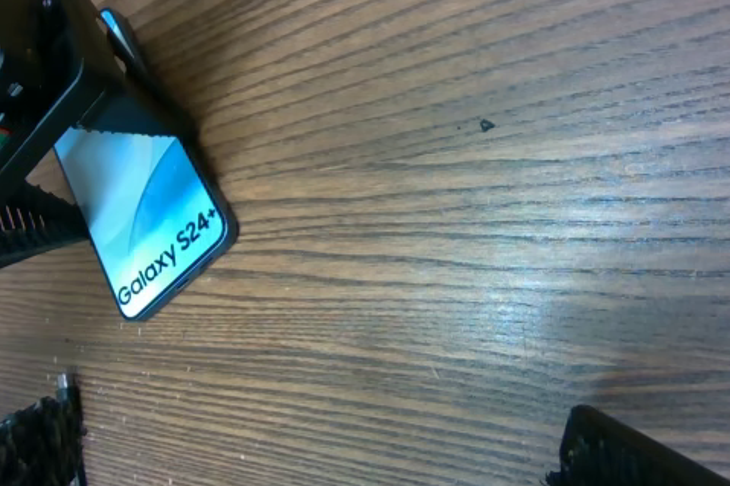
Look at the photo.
the phone at (157,214) left-right offset relative to the gripper ... 7.9 centimeters left
forward gripper travel left to the phone at (157,214) ... 14.4 centimeters
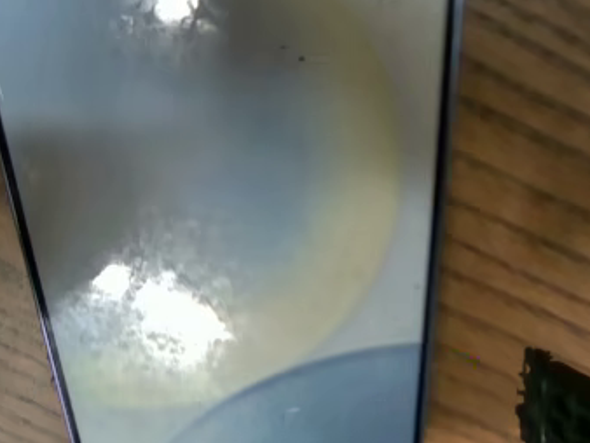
the phone at (215,9) left-right offset relative to the gripper ... 0.6 centimeters left
forward gripper travel left to the phone at (215,9) ... 2.0 centimeters
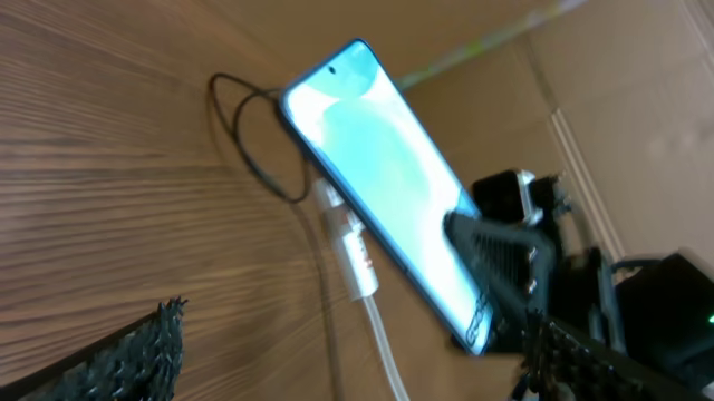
the phone at (363,138) left-right offset relative to the gripper ... 0.3 centimeters right
forward gripper travel left to the phone at (363,138) ... 8.8 centimeters
